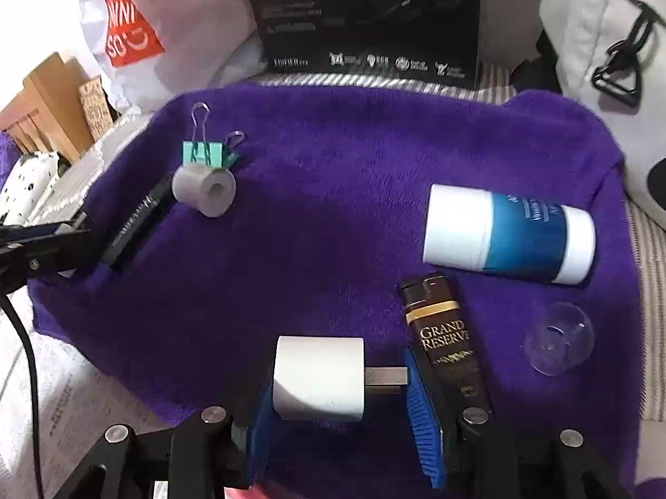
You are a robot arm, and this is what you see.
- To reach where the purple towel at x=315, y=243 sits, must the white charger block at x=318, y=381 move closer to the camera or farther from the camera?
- farther
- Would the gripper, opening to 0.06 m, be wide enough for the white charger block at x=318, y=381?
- yes
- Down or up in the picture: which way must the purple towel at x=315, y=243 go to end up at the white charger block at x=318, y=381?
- down
